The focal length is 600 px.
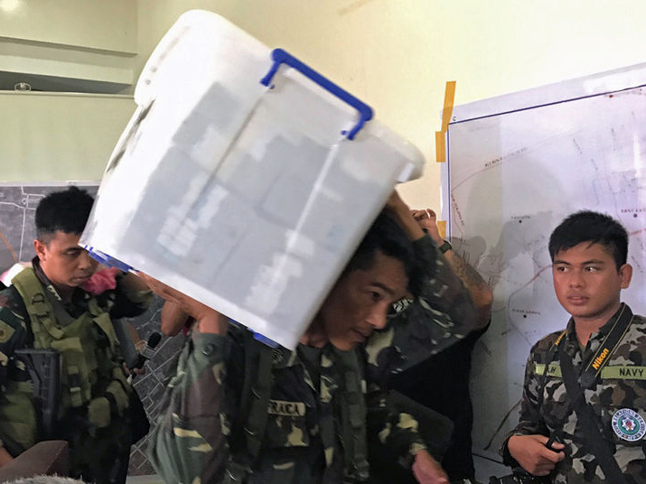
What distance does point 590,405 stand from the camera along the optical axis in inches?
33.9

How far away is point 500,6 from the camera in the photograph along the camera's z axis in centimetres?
106

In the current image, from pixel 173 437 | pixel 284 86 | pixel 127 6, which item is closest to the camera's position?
pixel 284 86

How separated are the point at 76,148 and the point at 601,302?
2376mm

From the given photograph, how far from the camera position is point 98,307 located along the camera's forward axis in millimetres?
1502

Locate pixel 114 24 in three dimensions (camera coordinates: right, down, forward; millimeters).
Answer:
(-996, -1036, 2839)

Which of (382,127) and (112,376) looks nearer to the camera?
(382,127)

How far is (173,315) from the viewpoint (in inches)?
50.6

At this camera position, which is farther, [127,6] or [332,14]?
[127,6]

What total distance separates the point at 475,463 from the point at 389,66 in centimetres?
82

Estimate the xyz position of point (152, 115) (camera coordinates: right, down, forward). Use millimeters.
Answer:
(-181, -134, 630)

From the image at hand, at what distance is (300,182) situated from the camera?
613mm

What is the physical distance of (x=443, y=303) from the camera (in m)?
0.90

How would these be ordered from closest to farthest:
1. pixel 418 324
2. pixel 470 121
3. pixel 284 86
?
pixel 284 86
pixel 418 324
pixel 470 121

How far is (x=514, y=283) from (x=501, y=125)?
28 centimetres

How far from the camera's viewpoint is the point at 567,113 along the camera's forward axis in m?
0.96

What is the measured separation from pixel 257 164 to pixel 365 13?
0.87 metres

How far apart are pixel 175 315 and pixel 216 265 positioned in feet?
2.28

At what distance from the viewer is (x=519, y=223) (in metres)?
1.02

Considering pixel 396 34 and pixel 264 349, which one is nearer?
pixel 264 349

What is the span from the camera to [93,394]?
1429mm

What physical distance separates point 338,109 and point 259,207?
13cm

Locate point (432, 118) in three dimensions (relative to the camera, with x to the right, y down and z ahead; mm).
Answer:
(216, -243, 1184)
